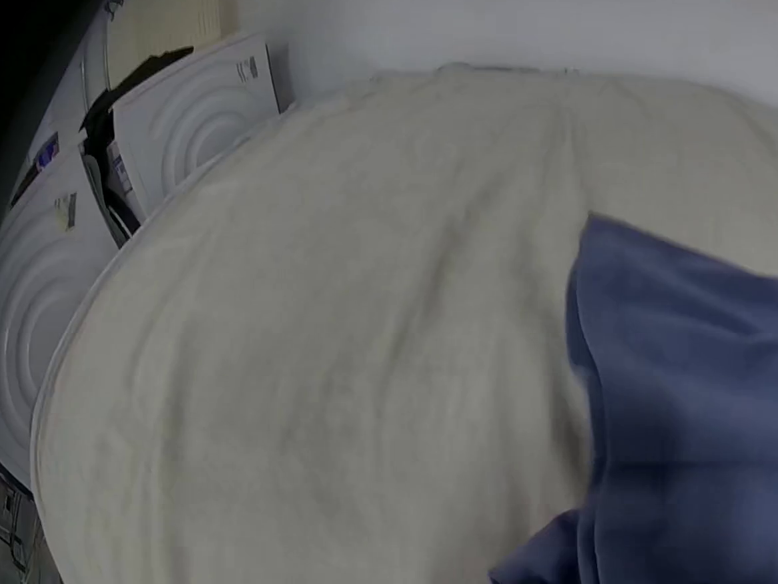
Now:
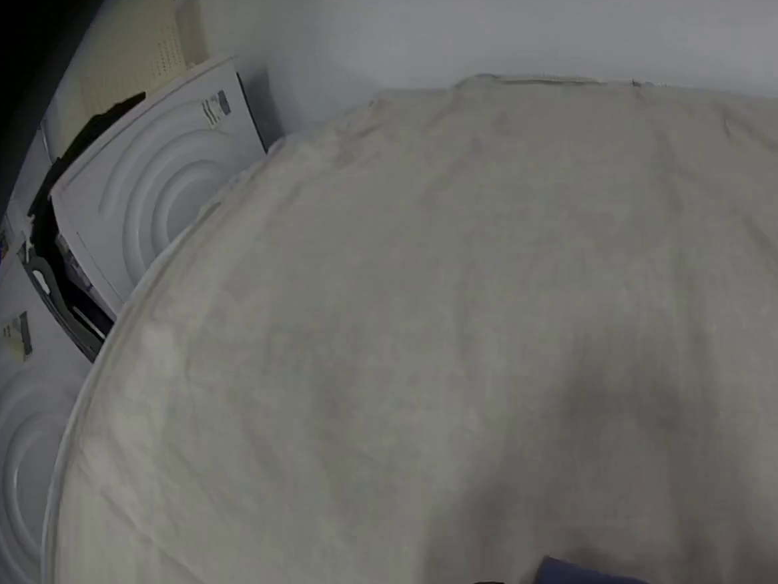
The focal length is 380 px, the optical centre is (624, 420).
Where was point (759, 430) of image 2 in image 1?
[517, 144]
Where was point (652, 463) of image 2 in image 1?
[467, 152]
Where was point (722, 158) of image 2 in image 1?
[581, 95]
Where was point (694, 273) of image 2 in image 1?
[520, 120]
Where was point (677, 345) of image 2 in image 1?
[496, 133]
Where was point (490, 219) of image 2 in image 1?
[436, 116]
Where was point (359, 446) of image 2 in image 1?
[356, 166]
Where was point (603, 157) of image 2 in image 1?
[507, 96]
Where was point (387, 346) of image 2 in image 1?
[377, 147]
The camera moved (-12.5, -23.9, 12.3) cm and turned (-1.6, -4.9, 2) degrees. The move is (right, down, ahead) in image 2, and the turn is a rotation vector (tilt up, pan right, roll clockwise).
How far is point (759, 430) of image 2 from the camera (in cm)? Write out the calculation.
In image 1: (517, 144)
Lens distortion: too large to triangulate
Estimated depth ~ 13.3 cm
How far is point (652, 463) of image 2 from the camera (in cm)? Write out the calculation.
In image 1: (467, 152)
Lens distortion: too large to triangulate
Estimated depth ~ 12.7 cm
